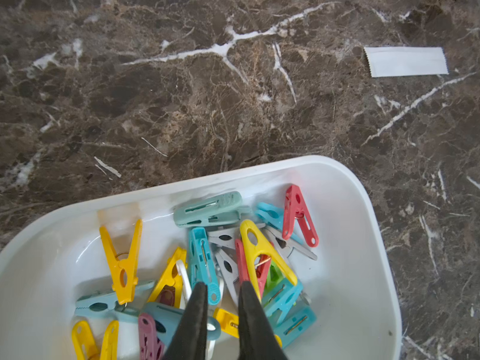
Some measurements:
To point right at the teal clothespin near (280, 299), the image-frame shift for the gripper is down.
Measured from the camera, the yellow peg near (122, 268) is 148 mm away.
The light-blue clothespin near (202, 265) lies roughly 68 mm from the fingertips.
The estimated depth of the teal clothespin near (280, 299) from the camera is 170 mm.
